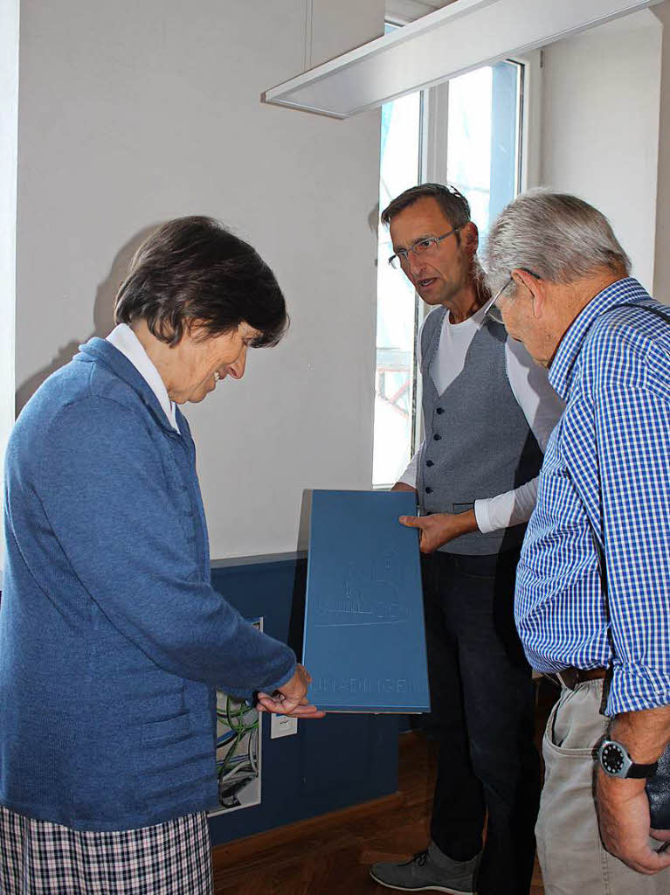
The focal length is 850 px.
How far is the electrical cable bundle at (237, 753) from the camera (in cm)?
245.7
